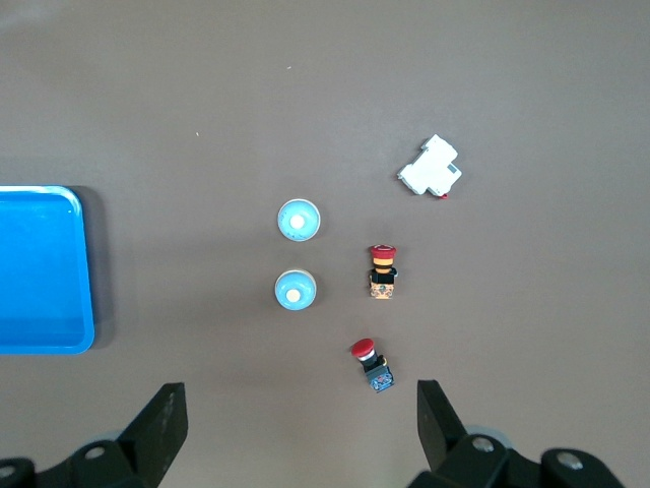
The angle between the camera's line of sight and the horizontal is 81°.
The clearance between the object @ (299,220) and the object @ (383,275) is 8 centimeters.
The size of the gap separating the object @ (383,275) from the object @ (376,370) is 7 centimeters.
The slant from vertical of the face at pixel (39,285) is 89°.
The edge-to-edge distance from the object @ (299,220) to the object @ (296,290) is 5 centimeters.
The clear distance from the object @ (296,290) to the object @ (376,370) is 10 centimeters.
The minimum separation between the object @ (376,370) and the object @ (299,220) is 18 centimeters.
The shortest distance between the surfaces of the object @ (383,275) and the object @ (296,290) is 8 centimeters.
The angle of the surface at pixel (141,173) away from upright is 90°.
